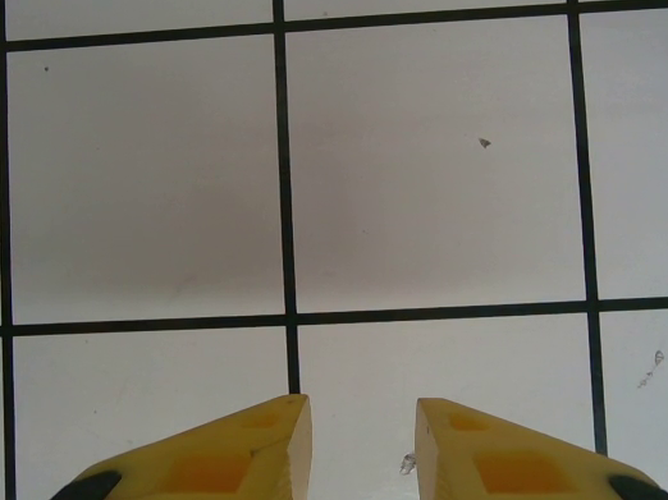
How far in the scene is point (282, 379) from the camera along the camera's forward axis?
0.564 feet

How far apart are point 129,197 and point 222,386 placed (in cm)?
7.2

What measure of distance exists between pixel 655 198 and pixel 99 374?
197mm

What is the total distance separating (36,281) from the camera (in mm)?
180

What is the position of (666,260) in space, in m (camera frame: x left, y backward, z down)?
(-0.109, -0.161, 0.003)

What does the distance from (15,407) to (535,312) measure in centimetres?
18.1

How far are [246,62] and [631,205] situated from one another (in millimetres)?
138

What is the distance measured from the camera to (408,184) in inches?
6.64

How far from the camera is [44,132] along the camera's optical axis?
0.180 meters

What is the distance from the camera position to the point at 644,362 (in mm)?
161

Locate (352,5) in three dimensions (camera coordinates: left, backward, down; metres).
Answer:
(-0.006, -0.171, -0.084)

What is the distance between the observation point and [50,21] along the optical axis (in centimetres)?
18.0

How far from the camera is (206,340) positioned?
0.572 feet

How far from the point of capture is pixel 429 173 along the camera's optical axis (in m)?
0.168

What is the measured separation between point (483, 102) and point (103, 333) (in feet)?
0.498

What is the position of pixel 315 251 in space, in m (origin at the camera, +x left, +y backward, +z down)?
(0.006, -0.171, 0.000)

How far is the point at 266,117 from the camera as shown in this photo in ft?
0.568

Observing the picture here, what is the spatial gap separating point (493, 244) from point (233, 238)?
0.287 ft
